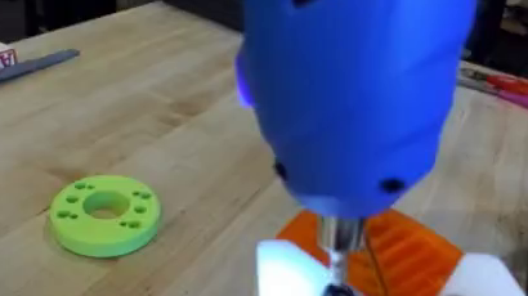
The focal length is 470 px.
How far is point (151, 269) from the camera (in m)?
0.370
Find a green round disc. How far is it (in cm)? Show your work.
Position in the image: (106, 210)
Edges: (49, 216), (160, 216)
Span in pixels = 160 - 49 = 111 px
Physical span ≈ 8.8 cm
Depth = focal length × physical span / span in pixels = 470 × 8.8 / 111 = 37.3 cm
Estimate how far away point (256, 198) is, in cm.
45.8
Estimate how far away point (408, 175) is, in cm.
12.3
